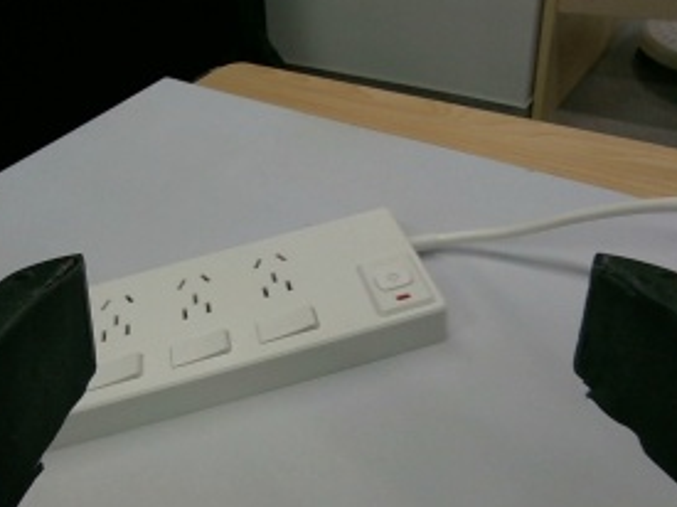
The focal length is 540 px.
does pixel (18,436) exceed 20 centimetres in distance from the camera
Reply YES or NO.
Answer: NO
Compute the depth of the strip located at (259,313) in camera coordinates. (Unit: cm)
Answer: 27.1
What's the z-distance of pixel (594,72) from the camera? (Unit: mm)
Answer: 1699
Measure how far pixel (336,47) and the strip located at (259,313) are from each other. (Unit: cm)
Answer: 155.8
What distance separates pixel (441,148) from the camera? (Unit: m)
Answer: 0.405
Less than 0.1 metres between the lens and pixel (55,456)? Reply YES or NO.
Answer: NO
